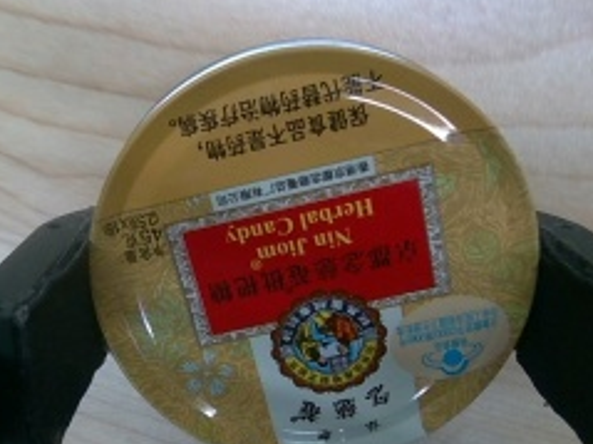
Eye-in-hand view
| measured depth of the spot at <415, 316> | 81 mm |
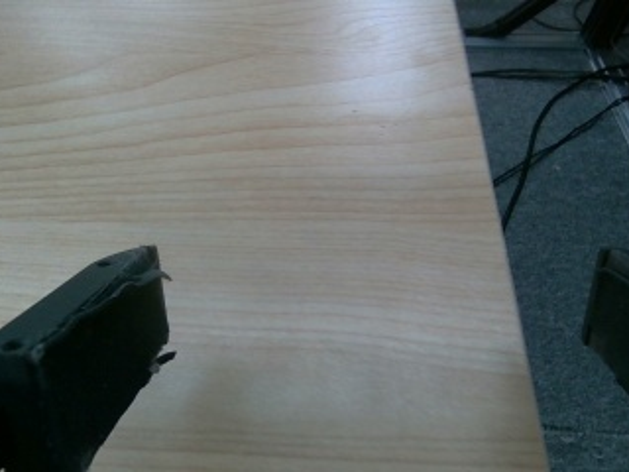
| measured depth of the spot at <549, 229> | 845 mm |
